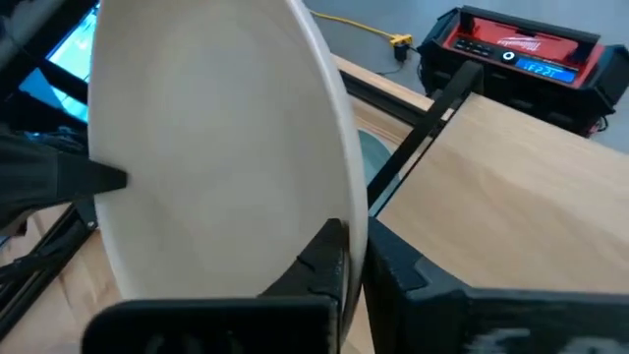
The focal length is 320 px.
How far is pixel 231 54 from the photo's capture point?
0.451 feet

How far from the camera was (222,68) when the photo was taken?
144mm

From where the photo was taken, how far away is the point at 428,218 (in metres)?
0.219

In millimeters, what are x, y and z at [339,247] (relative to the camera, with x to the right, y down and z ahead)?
(5, 18, 81)

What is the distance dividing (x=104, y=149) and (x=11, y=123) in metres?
0.770

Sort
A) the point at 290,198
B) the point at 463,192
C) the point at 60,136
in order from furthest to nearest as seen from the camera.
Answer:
the point at 60,136, the point at 463,192, the point at 290,198

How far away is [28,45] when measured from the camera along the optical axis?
26.32 inches

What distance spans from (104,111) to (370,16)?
1.691m

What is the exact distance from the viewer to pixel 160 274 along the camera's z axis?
0.607 feet

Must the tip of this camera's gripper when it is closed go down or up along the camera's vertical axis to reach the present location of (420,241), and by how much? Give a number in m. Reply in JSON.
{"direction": "down", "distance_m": 0.025}

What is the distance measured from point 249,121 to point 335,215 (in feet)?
0.202

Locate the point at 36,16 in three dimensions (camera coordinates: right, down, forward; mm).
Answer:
(-586, -333, 652)

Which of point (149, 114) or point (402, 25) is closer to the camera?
point (149, 114)

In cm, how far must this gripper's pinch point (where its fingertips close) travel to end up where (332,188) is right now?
1.7

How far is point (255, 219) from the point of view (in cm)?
15.4

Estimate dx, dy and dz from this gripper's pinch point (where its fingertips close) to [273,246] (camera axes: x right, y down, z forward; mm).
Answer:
(-32, 13, 38)

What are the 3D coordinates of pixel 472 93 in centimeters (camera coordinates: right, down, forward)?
(11.4, -6.3, 23.8)

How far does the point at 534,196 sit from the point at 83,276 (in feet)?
2.136

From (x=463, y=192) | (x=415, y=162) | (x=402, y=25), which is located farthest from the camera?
(x=402, y=25)

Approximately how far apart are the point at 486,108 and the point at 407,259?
19.9 cm

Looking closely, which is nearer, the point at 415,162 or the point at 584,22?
the point at 415,162

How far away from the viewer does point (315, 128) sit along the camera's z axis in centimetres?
11.5

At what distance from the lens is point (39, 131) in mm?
738

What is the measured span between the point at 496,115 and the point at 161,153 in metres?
0.226

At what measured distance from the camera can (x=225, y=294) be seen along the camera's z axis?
0.163 m

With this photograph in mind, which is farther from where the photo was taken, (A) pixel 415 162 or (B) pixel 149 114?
(A) pixel 415 162

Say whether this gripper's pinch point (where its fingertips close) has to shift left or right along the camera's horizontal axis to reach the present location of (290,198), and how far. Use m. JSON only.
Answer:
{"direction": "left", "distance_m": 0.023}
